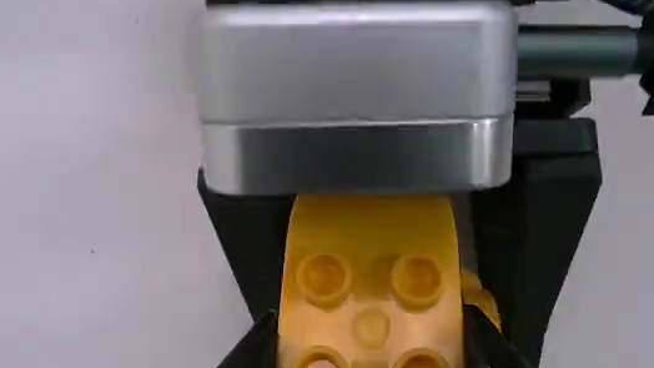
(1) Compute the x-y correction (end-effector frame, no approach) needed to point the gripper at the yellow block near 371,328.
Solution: 0.000m to the left, 0.008m up
